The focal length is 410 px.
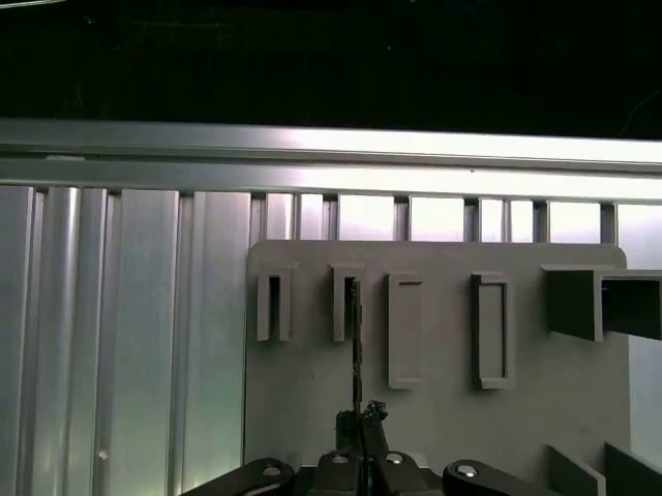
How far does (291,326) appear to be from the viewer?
0.208 m

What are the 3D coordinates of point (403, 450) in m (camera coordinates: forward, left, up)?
(0.215, -0.039, -0.104)

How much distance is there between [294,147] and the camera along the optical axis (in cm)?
22.3

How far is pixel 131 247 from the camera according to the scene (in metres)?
0.220

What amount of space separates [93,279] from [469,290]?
0.201m

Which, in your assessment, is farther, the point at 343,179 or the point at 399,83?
the point at 399,83

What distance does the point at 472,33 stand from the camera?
1026 mm

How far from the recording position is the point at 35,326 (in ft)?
0.709

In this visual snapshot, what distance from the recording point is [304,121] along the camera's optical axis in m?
0.996

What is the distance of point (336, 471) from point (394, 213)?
15.0 cm

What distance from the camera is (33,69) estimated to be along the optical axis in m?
0.975

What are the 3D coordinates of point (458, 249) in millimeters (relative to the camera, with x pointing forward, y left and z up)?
(220, -69, 2)

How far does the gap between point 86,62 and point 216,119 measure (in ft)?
1.125

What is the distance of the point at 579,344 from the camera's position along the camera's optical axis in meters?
0.221

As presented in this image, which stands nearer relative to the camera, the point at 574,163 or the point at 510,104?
the point at 574,163

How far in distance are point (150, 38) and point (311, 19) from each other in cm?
39.6

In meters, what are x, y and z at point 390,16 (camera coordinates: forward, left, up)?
(1.017, -0.152, 0.595)

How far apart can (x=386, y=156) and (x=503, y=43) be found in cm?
102.0

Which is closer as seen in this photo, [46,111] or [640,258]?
[640,258]

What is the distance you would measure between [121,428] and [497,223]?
0.763ft

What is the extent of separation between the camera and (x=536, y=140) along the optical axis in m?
0.229
